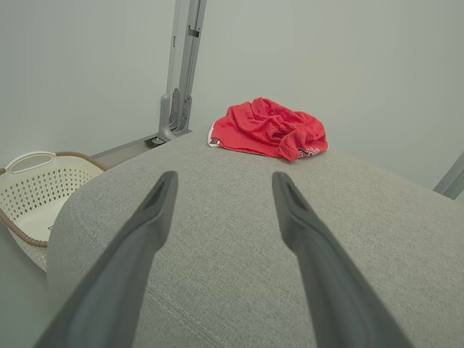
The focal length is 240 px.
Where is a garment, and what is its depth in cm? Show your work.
Location: (268, 128)
Edge pixels: (219, 118), (327, 140)
Size in the image = sqrt((327 - 219)**2 + (140 - 118)**2) = 110 px
Real size ~ 22.6 cm
Depth = focal length * real size / size in the image = 240 * 22.6 / 110 = 49.3 cm
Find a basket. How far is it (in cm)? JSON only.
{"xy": [36, 188], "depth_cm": 61.0}
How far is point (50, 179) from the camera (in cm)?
63.3
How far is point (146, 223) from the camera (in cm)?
7.7
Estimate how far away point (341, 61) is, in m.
0.722
